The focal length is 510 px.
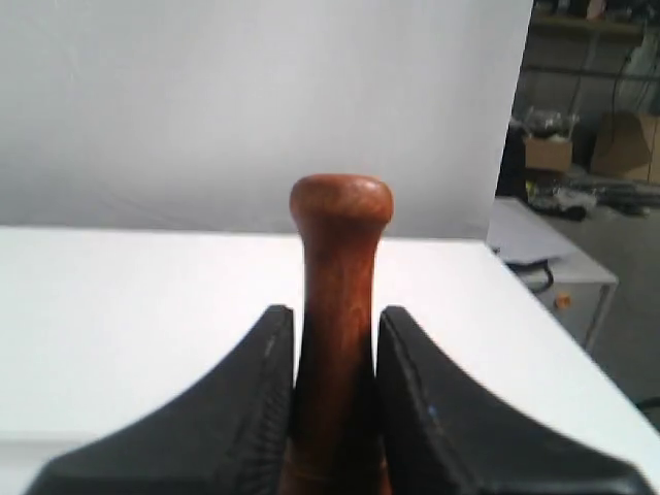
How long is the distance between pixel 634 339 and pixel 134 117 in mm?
2081

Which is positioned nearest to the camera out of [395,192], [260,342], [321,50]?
[260,342]

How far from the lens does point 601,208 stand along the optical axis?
11.763 feet

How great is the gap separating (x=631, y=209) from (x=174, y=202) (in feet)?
12.37

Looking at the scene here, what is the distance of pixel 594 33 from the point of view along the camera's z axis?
394.8 cm

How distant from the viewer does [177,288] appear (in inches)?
18.82

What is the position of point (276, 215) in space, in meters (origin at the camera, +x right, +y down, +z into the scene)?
(-0.072, -0.015, 0.699)

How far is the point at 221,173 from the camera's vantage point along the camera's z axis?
0.66 metres

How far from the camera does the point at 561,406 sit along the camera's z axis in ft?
1.24

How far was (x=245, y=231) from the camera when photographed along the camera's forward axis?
703 millimetres

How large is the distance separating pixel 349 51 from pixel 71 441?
48.9 centimetres

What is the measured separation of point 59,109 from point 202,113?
0.16 metres

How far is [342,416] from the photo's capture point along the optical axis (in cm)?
11.2

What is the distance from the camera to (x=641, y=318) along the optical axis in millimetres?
2191

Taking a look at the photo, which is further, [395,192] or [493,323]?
[395,192]

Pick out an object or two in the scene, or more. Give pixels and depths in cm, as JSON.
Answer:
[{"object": "pestle", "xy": [340, 212], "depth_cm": 11.2}]

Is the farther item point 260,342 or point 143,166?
point 143,166

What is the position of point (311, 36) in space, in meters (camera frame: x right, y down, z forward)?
(-0.020, -0.223, 0.601)
